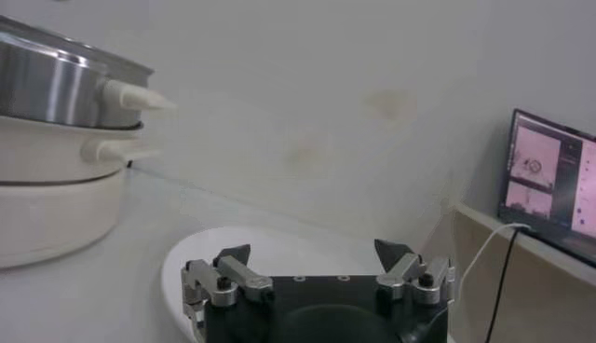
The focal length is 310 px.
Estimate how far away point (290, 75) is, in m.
0.69
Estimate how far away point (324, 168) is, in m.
0.73
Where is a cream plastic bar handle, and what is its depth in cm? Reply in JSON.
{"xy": [135, 98], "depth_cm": 30.3}
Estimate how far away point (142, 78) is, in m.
0.36
